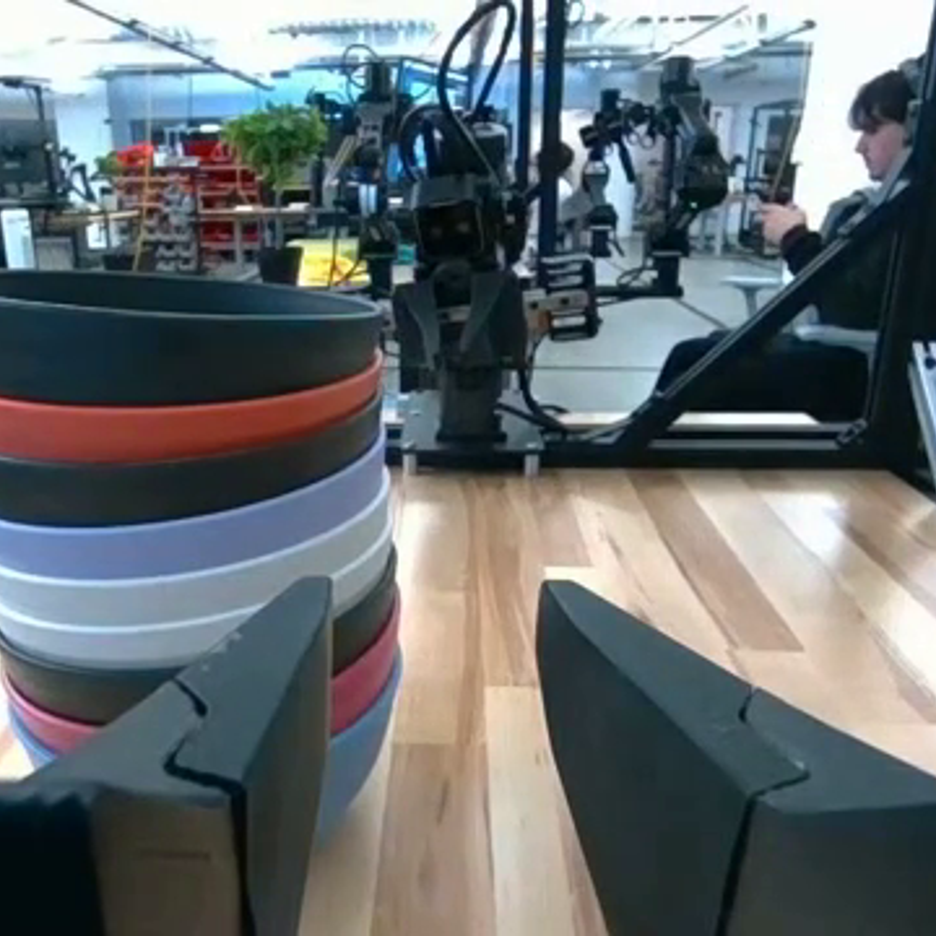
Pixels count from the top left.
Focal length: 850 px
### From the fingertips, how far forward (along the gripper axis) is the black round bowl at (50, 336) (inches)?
4.8 inches

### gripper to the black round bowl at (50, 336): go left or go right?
Left

